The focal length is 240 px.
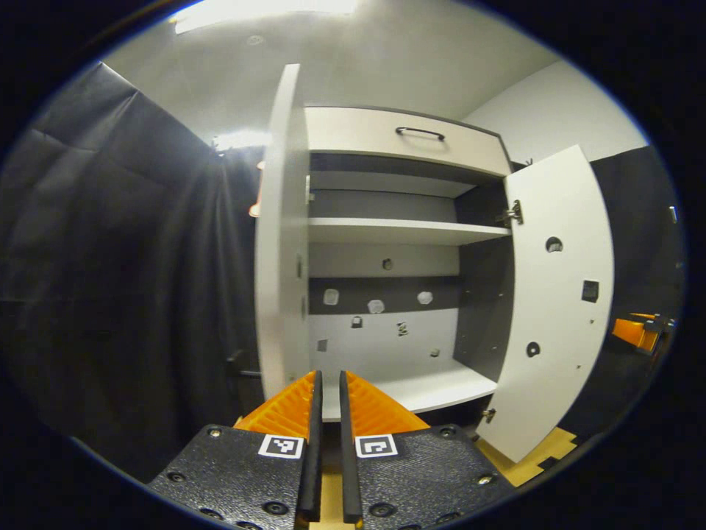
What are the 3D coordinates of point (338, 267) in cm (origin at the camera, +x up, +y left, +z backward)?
(-0.2, 1.1, -18.3)

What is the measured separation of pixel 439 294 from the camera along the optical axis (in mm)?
200

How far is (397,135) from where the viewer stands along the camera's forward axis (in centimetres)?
11.9

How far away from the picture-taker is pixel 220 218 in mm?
249

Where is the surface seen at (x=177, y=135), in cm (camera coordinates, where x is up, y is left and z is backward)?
(17.8, 20.3, -18.0)

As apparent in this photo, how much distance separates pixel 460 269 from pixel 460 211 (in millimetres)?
59

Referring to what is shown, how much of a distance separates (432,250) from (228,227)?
229mm

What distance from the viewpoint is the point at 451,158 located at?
0.12 metres

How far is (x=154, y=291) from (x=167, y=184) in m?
0.13

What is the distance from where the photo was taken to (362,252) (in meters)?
0.19

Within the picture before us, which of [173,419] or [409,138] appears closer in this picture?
[409,138]

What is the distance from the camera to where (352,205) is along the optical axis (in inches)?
7.20

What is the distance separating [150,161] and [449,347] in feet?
1.24

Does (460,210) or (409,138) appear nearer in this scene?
(409,138)

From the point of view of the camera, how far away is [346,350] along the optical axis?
18.7 centimetres

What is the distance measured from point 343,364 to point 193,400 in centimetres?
18.9

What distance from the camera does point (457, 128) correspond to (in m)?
0.12

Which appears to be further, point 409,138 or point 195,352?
point 195,352

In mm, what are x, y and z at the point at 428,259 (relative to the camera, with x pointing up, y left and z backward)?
(6, -66, -197)

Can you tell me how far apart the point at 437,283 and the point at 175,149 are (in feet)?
1.08

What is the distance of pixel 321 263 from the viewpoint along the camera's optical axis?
0.18 m
